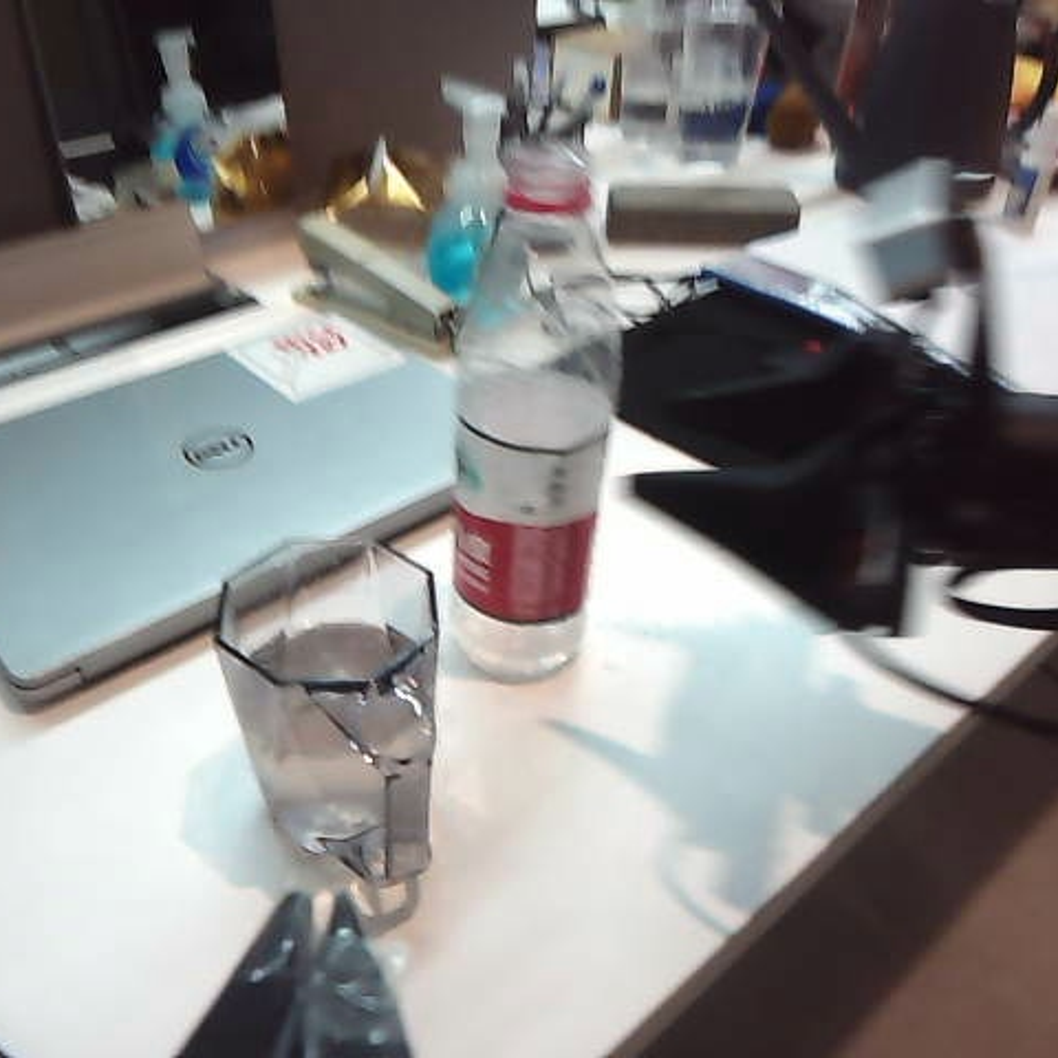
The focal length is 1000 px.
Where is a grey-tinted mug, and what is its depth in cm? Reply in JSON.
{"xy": [336, 706], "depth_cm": 31.6}
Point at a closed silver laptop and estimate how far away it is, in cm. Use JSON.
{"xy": [157, 488], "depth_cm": 54.5}
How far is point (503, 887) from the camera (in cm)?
37.5
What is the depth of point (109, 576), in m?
0.487
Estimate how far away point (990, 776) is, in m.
1.333
